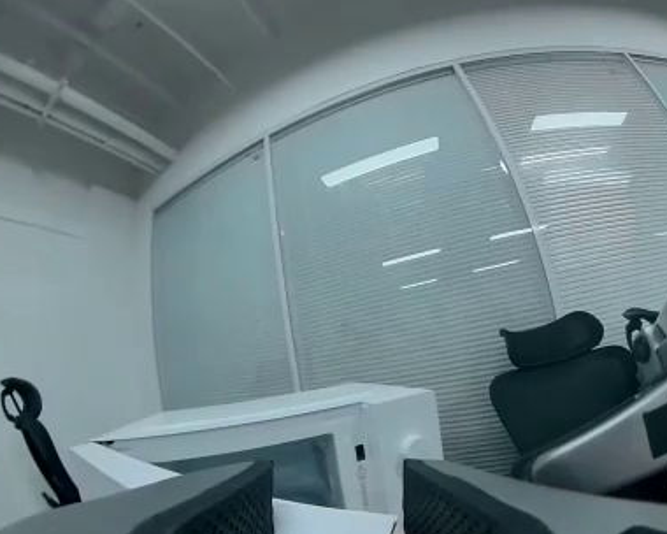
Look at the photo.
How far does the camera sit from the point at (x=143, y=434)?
232 mm
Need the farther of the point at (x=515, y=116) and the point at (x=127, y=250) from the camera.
the point at (x=127, y=250)
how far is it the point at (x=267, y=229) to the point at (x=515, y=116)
1282 mm
